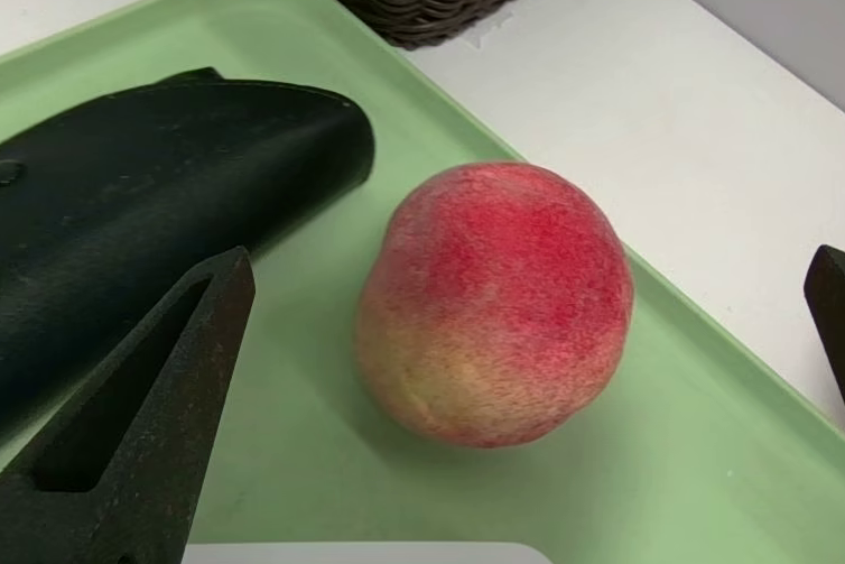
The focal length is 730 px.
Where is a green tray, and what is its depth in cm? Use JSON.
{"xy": [695, 500], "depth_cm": 21.8}
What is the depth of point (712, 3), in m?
0.354
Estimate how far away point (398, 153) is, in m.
0.261
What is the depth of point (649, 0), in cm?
35.2
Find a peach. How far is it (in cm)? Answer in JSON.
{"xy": [495, 301], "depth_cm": 16.1}
